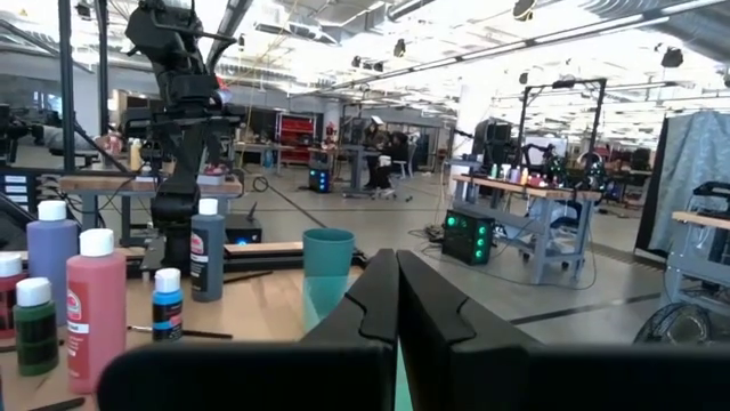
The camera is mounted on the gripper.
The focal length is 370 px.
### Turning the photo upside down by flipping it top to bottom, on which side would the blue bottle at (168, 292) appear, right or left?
left

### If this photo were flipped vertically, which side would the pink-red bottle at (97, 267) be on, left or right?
left

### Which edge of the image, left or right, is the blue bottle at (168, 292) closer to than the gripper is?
left

